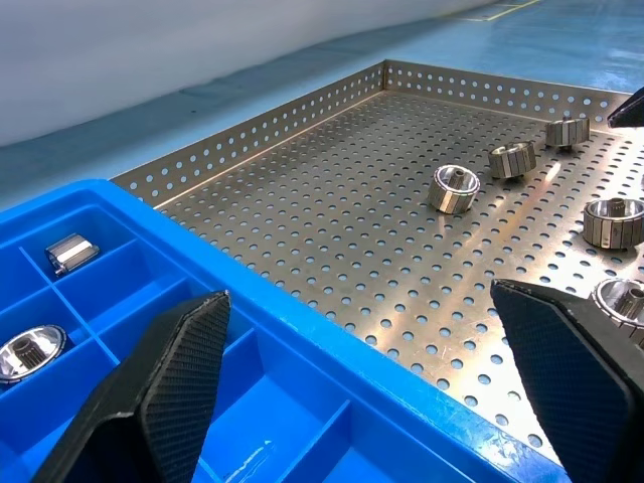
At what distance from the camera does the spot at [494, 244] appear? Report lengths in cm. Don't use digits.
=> twenty-eight centimetres
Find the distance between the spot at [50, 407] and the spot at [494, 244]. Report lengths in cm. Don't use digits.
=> twenty-eight centimetres
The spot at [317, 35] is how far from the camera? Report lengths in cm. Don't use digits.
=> seventy-seven centimetres
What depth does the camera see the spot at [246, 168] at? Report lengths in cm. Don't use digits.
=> forty centimetres
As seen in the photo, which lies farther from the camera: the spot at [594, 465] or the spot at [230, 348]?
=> the spot at [230, 348]
